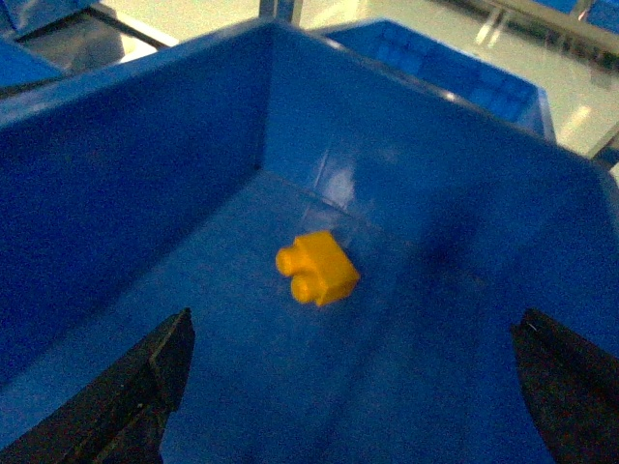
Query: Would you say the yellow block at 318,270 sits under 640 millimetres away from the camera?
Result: Yes
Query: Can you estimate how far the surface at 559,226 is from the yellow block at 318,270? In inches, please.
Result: 8.5 inches
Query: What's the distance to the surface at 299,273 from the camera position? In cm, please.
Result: 35.3 centimetres
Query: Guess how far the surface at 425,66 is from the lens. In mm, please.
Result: 759 millimetres
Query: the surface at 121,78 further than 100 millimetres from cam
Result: Yes
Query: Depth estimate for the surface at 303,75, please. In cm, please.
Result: 39.2 centimetres
